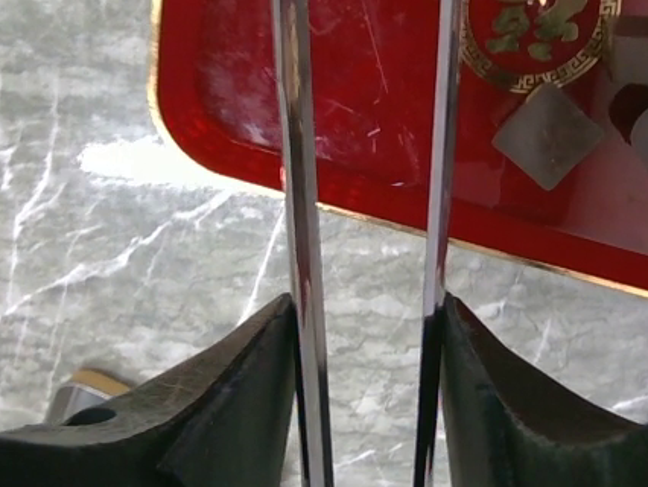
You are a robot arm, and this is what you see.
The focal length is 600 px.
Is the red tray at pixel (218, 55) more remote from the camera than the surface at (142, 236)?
No.

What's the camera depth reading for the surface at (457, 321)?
About 12 cm.

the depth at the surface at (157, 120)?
About 22 cm.

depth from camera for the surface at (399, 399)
About 28 cm.

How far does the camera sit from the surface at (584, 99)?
About 20 cm.

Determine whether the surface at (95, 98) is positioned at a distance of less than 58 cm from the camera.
Yes.

